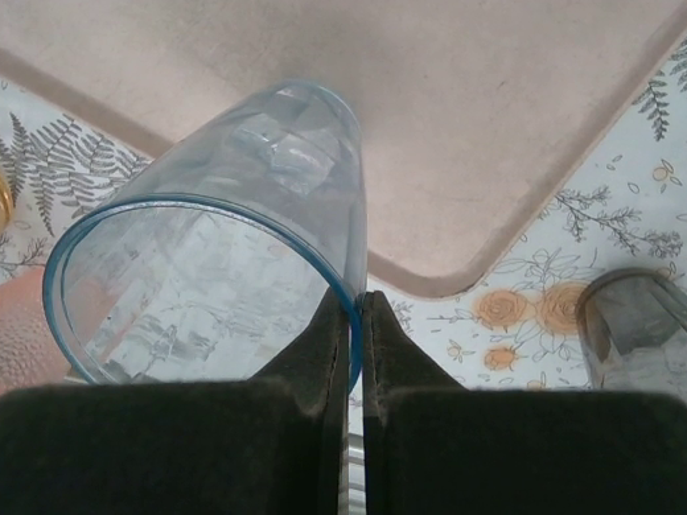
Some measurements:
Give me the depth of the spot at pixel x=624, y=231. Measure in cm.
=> 28.0cm
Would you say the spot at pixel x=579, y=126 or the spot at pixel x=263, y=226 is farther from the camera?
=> the spot at pixel x=579, y=126
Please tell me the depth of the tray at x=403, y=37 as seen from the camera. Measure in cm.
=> 24.2cm
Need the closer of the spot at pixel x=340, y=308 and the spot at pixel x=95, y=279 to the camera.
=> the spot at pixel x=340, y=308
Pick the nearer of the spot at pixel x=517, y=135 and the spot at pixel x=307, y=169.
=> the spot at pixel x=307, y=169
